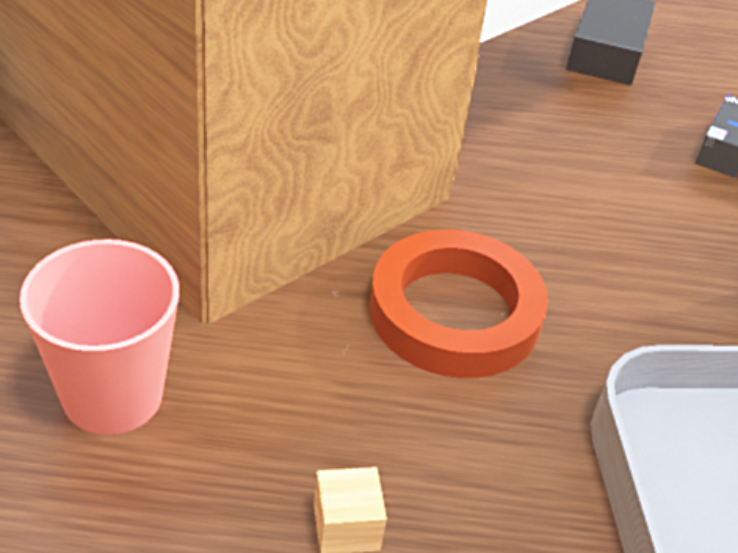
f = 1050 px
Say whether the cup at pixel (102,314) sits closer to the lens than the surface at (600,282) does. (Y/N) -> Y
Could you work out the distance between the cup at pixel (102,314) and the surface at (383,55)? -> 22.7 cm
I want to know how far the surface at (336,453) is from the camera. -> 60.4 cm
